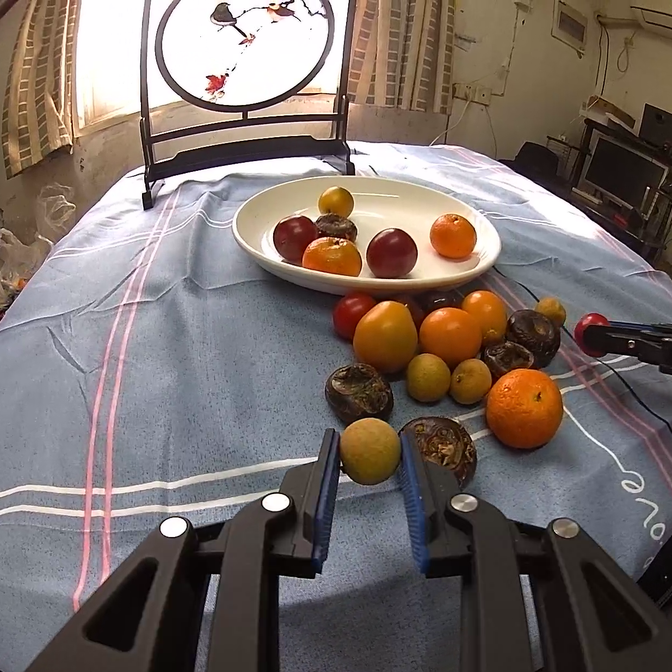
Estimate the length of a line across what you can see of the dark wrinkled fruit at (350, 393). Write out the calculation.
True size ≈ 3.5 cm
Endpoints: (325, 396), (391, 389)
Size in pixels = √((391 − 325)² + (396 − 389)²) = 66 px
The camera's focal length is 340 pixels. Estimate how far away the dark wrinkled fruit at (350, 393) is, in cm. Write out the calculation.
Distance from the camera = focal length × true size / size in pixels = 340 × 3.5 / 66 = 18.0 cm
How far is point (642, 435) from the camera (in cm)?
16.7
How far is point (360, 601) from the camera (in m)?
0.099
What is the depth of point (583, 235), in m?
0.442
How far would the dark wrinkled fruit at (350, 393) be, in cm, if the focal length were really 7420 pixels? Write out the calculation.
Distance from the camera = focal length × true size / size in pixels = 7420 × 3.5 / 66 = 393.5 cm
